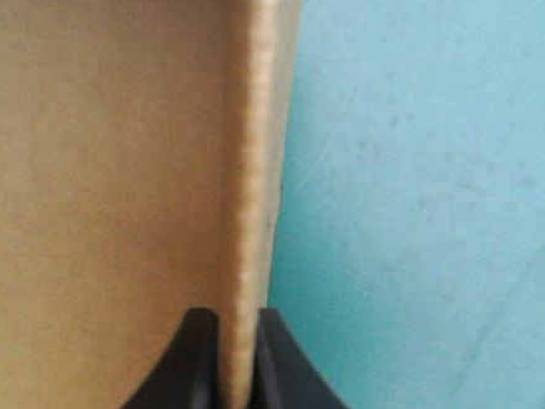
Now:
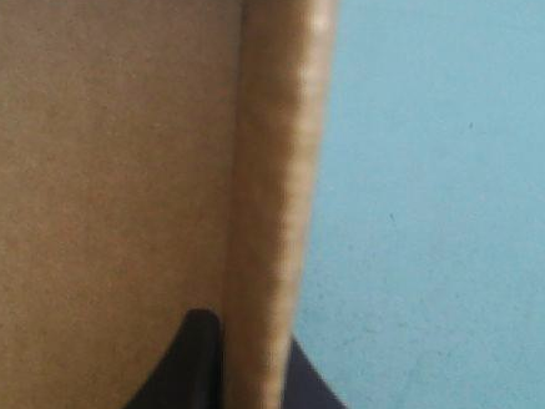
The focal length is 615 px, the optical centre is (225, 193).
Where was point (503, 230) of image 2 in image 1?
out of view
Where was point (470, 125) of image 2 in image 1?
out of view
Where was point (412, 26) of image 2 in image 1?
out of view
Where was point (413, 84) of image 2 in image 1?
out of view
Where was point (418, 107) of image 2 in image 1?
out of view
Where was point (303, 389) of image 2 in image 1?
on the gripper
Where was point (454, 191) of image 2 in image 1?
out of view
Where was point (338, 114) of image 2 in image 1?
out of view
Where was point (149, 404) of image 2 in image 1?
on the gripper
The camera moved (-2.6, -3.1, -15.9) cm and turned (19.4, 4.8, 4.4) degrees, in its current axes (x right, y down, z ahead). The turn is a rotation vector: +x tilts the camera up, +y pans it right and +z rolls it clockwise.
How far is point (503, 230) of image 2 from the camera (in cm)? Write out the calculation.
In image 1: out of view, so can't triangulate
Estimated depth ≈ 39.8 cm
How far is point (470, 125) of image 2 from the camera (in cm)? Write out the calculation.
In image 1: out of view, so can't triangulate
Estimated depth ≈ 42.6 cm
